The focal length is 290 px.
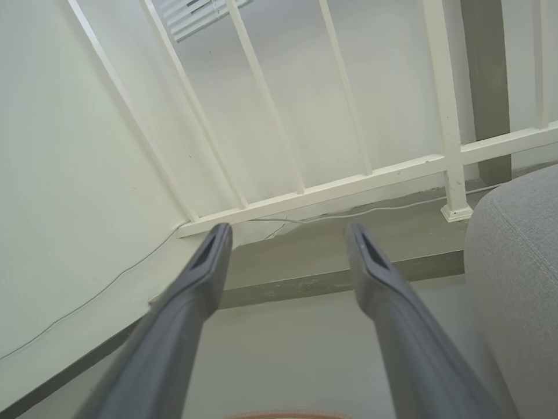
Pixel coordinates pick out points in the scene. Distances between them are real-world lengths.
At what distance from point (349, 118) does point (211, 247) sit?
0.91m

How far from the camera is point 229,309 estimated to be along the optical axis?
34.87 inches

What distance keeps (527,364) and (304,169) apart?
32.33 inches

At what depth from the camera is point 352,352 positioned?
24.04 inches

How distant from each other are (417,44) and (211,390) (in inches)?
41.52

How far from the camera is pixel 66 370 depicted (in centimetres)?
86.3

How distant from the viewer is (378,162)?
964mm

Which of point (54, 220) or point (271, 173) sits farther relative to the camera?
point (271, 173)

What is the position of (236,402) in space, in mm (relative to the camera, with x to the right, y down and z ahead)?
(-92, 422, 611)

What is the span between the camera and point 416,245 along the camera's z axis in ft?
2.35

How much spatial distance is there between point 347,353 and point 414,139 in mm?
679

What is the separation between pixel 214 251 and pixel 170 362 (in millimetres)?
35

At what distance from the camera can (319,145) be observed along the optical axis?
3.206 feet

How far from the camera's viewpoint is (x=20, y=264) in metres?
0.75

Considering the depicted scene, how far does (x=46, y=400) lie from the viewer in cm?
83.3

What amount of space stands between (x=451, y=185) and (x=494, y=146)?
127 millimetres

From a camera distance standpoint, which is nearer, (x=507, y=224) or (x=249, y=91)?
(x=507, y=224)

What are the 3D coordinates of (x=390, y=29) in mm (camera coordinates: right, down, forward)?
(313, -503, 780)

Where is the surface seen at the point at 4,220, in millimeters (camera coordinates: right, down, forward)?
(-721, 28, 715)

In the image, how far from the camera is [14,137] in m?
0.70

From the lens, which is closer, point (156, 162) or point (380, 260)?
point (380, 260)

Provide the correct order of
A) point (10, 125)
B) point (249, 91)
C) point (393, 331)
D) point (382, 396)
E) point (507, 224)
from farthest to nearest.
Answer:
point (249, 91) > point (10, 125) > point (382, 396) > point (507, 224) > point (393, 331)

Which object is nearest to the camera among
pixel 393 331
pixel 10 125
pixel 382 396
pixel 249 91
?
pixel 393 331
